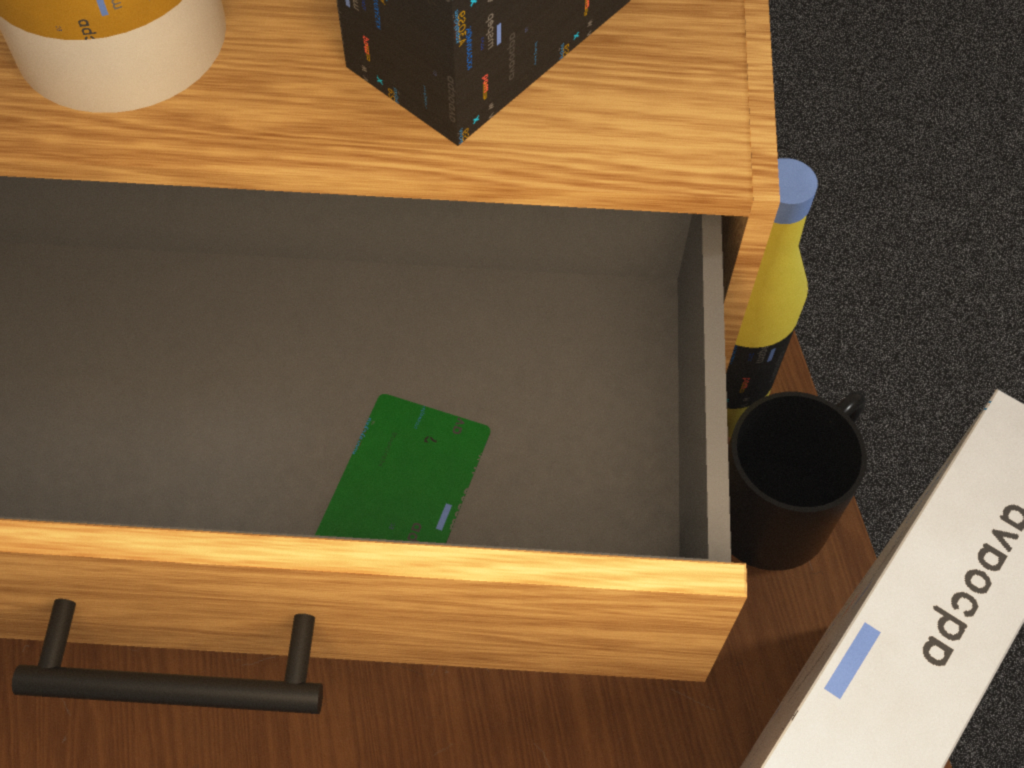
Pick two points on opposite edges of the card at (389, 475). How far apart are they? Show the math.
Physical span ≈ 5.4 cm
Edge pixels: (350, 460), (461, 504)
Span in the image = √((461 − 350)² + (504 − 460)²) = 119 px
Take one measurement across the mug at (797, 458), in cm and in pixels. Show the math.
Physical span ≈ 11.2 cm
Edge pixels: (797, 392), (797, 566)
Span in the image = 566 − 392 = 174 px
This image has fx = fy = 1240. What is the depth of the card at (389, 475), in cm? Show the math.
Depth = focal length × physical span ÷ span in the image = 1240 × 5.4 ÷ 119 = 56.3 cm
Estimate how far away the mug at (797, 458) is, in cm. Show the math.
Depth = focal length × physical span ÷ span in the image = 1240 × 11.2 ÷ 174 = 79.8 cm
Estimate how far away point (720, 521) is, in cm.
45.0
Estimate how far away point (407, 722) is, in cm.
73.3
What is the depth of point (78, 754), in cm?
72.2
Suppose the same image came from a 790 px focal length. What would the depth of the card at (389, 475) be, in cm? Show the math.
Depth = focal length × physical span ÷ span in the image = 790 × 5.4 ÷ 119 = 35.8 cm
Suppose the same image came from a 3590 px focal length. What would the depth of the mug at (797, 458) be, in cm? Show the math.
Depth = focal length × physical span ÷ span in the image = 3590 × 11.2 ÷ 174 = 231.1 cm
